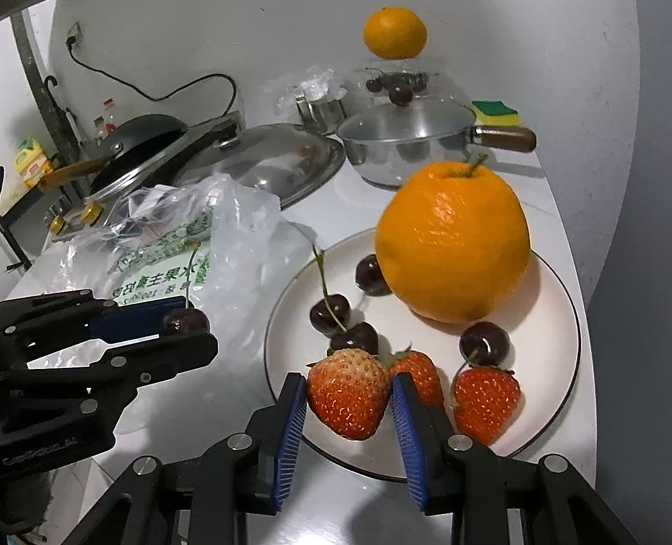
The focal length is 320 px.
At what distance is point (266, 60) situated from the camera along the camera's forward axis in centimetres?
59.6

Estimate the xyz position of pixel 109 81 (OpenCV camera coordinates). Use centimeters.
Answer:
(-73.8, -63.6, 72.3)

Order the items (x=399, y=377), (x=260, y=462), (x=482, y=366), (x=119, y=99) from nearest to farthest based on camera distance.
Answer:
(x=260, y=462)
(x=399, y=377)
(x=482, y=366)
(x=119, y=99)

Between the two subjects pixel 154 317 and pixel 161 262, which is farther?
pixel 161 262

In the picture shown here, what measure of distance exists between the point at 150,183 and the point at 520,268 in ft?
1.80

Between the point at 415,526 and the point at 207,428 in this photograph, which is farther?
the point at 207,428

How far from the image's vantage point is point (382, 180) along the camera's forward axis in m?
0.35

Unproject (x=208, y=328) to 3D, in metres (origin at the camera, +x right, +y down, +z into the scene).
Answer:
(-0.063, 0.027, 0.149)

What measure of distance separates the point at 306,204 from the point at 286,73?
1.408 ft

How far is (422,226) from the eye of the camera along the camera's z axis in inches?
6.06

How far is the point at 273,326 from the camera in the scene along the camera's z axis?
0.20 meters

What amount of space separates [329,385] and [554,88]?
64.2 centimetres

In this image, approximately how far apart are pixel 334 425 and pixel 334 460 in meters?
0.04

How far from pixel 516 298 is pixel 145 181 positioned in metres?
0.55

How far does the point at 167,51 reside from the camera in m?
0.62

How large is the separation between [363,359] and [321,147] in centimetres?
39.7

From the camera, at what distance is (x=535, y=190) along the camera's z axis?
30.1cm

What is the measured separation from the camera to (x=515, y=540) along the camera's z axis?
0.10 m

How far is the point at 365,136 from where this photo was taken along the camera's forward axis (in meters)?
0.38

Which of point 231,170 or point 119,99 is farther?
point 119,99

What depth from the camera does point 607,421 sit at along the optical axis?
322mm

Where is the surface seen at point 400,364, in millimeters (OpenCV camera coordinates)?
(31, 45, 151)

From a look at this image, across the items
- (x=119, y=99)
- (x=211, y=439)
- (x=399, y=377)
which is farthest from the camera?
(x=119, y=99)
